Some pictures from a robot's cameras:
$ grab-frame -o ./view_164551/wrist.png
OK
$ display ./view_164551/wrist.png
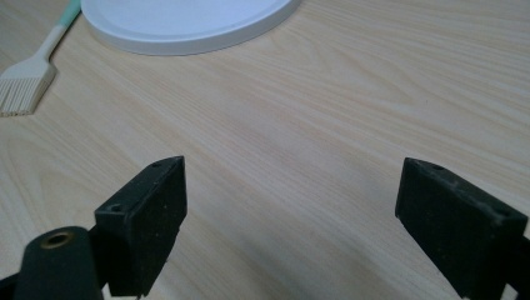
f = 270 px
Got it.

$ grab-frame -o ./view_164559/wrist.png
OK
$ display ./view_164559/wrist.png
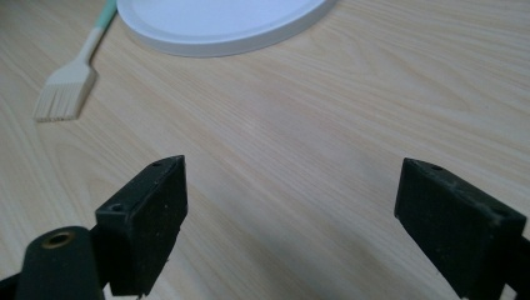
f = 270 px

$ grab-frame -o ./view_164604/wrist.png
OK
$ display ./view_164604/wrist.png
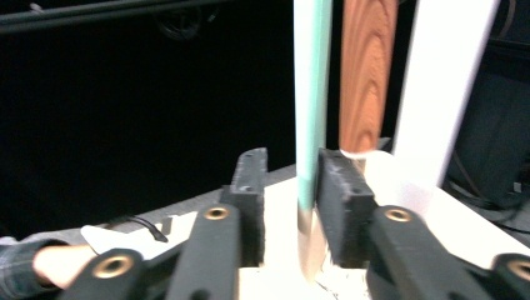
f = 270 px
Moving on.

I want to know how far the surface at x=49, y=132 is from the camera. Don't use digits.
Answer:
Ninety-six centimetres
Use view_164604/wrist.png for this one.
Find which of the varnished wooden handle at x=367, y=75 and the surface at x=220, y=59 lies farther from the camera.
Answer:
The surface at x=220, y=59
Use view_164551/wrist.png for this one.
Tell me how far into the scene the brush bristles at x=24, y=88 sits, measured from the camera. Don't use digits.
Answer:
Nineteen centimetres
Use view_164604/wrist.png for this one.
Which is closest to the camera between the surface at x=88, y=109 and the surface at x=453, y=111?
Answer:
The surface at x=453, y=111
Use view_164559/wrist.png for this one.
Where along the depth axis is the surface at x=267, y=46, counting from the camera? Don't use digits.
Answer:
Twenty centimetres
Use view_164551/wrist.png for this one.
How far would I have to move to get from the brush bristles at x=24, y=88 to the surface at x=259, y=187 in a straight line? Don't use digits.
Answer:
Eighteen centimetres
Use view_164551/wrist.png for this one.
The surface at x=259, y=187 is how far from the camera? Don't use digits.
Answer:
Fourteen centimetres
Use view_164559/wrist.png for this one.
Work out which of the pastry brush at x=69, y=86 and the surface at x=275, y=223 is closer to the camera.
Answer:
The surface at x=275, y=223
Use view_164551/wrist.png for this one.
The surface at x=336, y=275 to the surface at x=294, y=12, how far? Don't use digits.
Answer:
Twenty-one centimetres
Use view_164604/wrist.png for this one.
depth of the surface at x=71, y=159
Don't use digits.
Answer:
One hundred four centimetres
